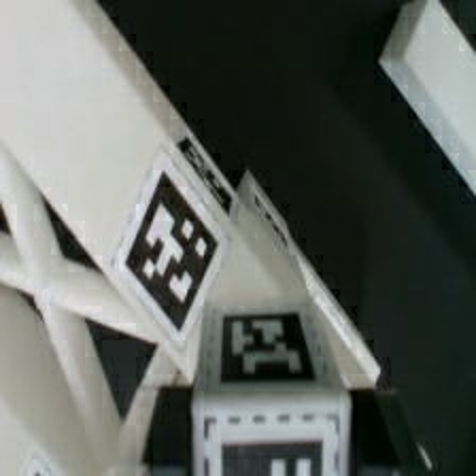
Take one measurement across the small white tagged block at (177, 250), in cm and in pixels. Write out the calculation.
Actual size ≈ 2.6 cm
Opposite edges: (129, 229), (216, 267)
Size in pixels = sqrt((216 - 129)^2 + (267 - 229)^2) = 95 px
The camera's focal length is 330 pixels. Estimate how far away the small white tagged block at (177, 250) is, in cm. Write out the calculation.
Distance = focal length * actual size / size in pixels = 330 * 2.6 / 95 = 9.0 cm
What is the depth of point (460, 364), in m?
0.205
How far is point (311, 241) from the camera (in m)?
0.198
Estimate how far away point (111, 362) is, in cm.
21.3
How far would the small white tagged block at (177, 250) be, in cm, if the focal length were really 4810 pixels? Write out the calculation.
Distance = focal length * actual size / size in pixels = 4810 * 2.6 / 95 = 131.6 cm
